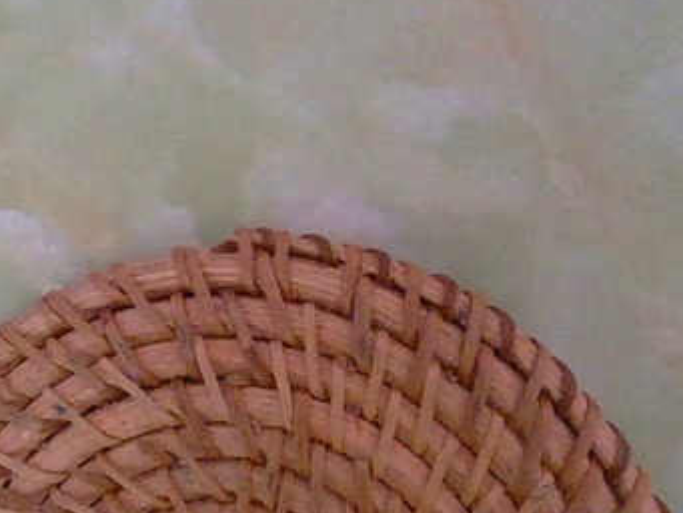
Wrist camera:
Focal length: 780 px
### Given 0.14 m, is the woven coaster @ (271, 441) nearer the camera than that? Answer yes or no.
Yes.

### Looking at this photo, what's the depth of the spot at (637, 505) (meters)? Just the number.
0.088

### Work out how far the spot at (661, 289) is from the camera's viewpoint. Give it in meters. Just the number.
0.093

